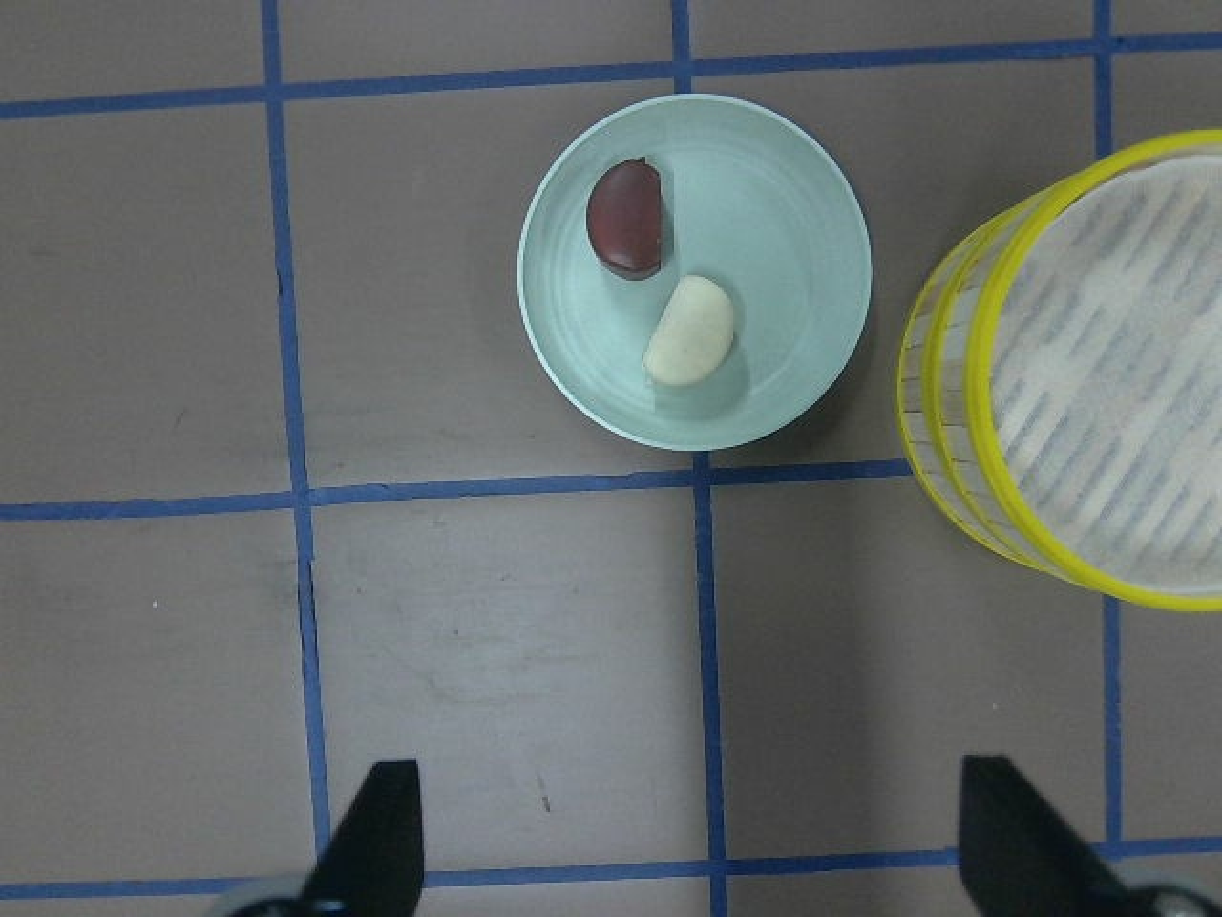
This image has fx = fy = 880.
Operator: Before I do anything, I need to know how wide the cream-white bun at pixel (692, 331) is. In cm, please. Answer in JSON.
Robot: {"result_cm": 4.1}
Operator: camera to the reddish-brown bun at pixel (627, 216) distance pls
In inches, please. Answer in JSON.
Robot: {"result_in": 18.8}
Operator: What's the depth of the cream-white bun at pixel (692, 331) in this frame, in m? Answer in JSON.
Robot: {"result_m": 0.482}
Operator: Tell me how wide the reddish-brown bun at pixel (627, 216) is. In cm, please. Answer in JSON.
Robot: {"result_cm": 4.2}
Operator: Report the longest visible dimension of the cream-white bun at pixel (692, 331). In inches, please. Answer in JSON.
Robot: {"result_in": 2.4}
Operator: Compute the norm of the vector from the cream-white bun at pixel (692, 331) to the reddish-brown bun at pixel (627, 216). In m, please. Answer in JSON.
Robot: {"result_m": 0.071}
